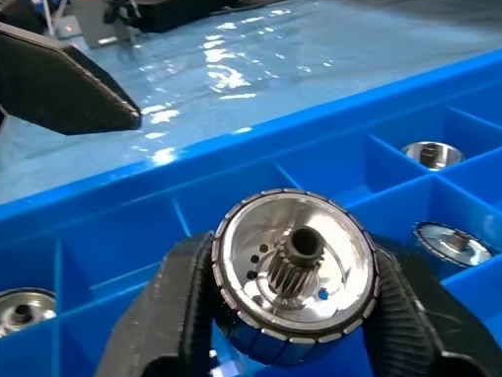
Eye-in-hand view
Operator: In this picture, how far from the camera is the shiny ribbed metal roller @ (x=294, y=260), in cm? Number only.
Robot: 7.7
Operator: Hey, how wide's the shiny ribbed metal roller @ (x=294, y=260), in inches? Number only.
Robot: 1.3
